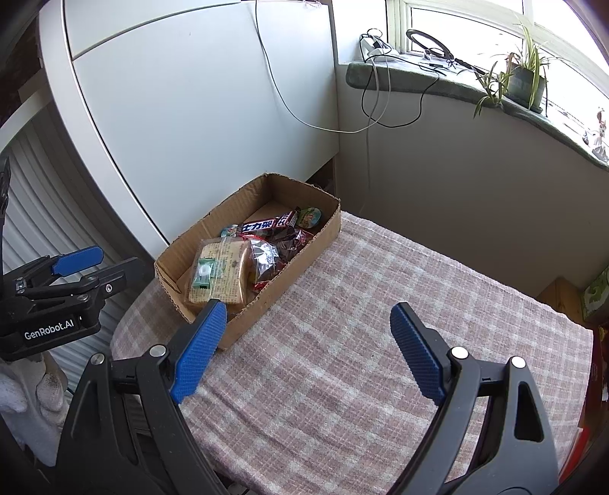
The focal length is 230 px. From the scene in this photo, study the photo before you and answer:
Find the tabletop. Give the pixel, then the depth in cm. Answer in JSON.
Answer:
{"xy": [380, 343], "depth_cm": 26.0}

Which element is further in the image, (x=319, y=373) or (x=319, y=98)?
(x=319, y=98)

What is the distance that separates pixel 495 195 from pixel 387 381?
600 millimetres

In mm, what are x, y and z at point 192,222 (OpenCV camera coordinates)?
(-219, -35, 415)

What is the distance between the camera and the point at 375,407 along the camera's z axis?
20.9cm

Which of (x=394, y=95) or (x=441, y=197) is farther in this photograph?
(x=441, y=197)

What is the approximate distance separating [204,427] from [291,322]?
0.187 meters

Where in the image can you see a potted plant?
[522, 79]

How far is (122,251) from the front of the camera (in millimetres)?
405

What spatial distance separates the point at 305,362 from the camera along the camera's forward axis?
0.840ft

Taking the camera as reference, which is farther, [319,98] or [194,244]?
[319,98]

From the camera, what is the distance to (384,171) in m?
0.702

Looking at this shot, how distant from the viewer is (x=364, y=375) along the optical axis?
0.778 ft

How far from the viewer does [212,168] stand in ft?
1.328

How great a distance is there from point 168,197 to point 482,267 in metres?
0.950

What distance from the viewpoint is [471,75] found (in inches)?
21.17

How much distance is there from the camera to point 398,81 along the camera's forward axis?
48.0 centimetres

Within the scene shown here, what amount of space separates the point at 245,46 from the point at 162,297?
18.87 inches

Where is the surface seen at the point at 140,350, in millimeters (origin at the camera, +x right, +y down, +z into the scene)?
(-261, 172, 271)
